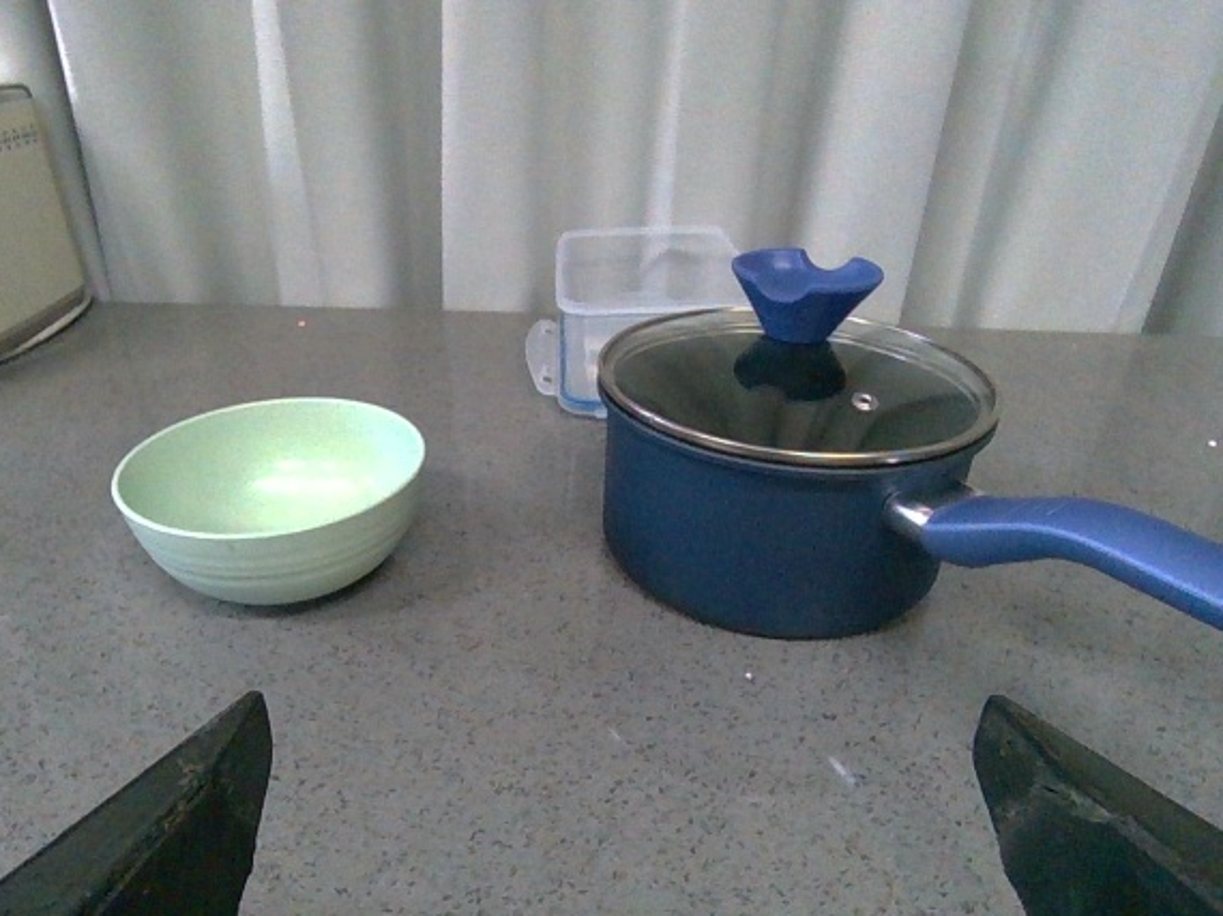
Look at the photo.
The estimated width of the green bowl at (x=273, y=494) is 12 centimetres.
